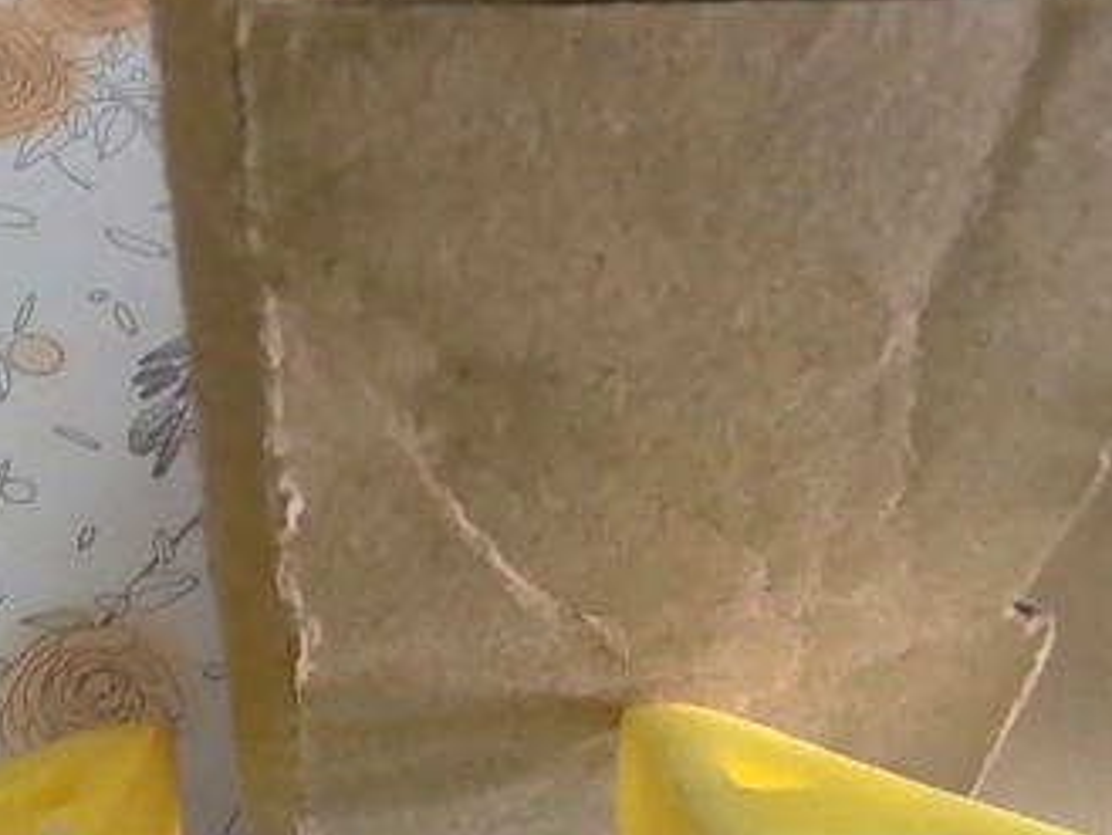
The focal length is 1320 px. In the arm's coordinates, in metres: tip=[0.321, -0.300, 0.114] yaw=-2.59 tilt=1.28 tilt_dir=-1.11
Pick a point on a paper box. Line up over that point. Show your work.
Paper box: at (704, 265)
Where the gripper would land: (401, 781)
Error right in the picture ≈ 0.003 m
Error up in the picture ≈ 0.007 m
Picture right, in the arm's axes = (cos(yaw), sin(yaw)) = (cos(-2.59), sin(-2.59)) = (-0.852, -0.524)
Picture up, in the arm's axes = (-sin(yaw), cos(yaw)) = (0.524, -0.852)
Move = error right × picture right + error up × picture up = 0.003 × (-0.852, -0.524) + 0.007 × (0.524, -0.852) = (0.001, -0.008) m
Target = tip + move = (0.321, -0.300) + (0.001, -0.008) = (0.322, -0.308) m
Length of the move = √(0.001² + (-0.008)²) = 0.008 m
Lined up before the move (within 0.02 m)? 0.008 < 0.02, so yes
